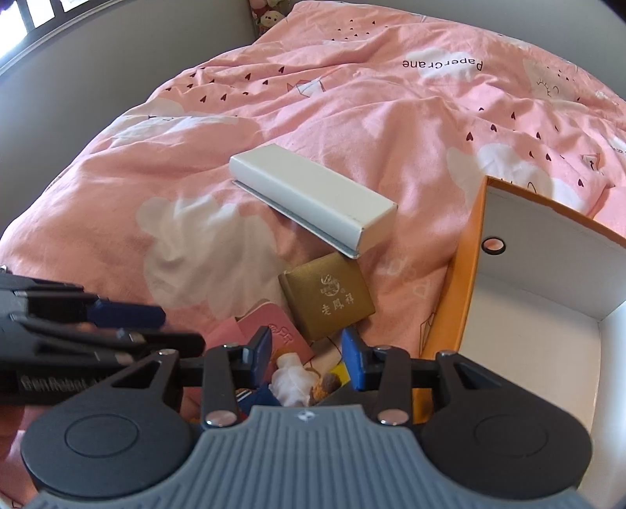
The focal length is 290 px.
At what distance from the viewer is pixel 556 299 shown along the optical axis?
219 millimetres

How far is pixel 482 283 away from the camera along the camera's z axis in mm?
252

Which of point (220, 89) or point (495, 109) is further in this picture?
point (220, 89)

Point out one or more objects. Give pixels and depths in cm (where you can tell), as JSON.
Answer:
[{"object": "pink quilt", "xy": [352, 118], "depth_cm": 31.5}, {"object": "gold-brown box", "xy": [327, 300], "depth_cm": 22.2}, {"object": "open orange box", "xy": [466, 274]}, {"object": "long white box", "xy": [313, 200], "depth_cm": 22.5}]

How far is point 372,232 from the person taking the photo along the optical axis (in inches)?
8.63

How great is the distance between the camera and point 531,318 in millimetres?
223

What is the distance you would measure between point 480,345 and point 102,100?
1540mm

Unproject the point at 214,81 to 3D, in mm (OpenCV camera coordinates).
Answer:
(-177, -348, 462)

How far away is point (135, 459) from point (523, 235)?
10.53 inches

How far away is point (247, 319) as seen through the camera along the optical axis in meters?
0.21

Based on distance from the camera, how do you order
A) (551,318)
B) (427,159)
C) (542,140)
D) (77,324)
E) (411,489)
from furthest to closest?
(542,140) > (427,159) > (551,318) > (77,324) > (411,489)

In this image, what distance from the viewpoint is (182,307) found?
0.705 ft

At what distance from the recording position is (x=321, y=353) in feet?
0.80

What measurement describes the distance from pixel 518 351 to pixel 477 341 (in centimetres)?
4.5

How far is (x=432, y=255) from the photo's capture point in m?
0.26

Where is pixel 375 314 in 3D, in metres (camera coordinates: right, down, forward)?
(0.059, 0.043, 0.248)

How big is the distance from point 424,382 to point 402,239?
19.2 cm

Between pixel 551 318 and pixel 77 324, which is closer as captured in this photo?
pixel 77 324
